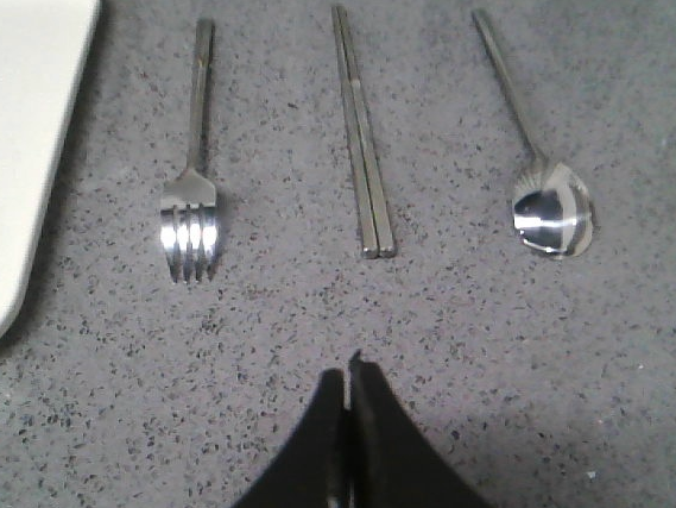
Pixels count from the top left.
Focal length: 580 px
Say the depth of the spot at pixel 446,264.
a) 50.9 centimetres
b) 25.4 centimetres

b)

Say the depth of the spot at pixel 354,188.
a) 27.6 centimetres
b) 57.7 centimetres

a)

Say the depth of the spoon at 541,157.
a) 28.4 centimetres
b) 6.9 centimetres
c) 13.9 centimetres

a)

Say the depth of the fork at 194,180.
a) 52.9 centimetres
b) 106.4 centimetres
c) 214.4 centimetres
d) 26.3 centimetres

d)

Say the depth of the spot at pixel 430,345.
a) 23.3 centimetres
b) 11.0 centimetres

a)

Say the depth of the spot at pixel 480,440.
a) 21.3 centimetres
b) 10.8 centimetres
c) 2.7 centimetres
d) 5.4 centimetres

a)

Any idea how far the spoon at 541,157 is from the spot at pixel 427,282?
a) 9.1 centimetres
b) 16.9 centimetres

a)

